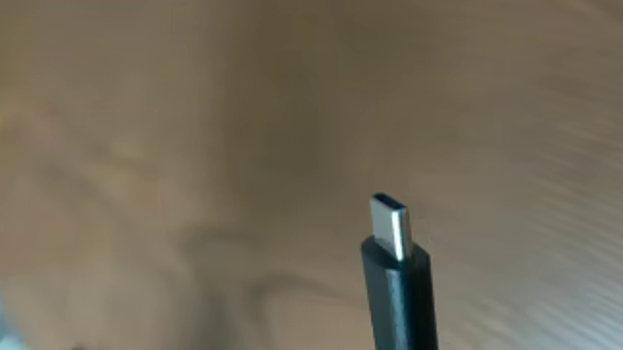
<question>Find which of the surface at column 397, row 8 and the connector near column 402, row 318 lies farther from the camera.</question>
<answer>the surface at column 397, row 8</answer>
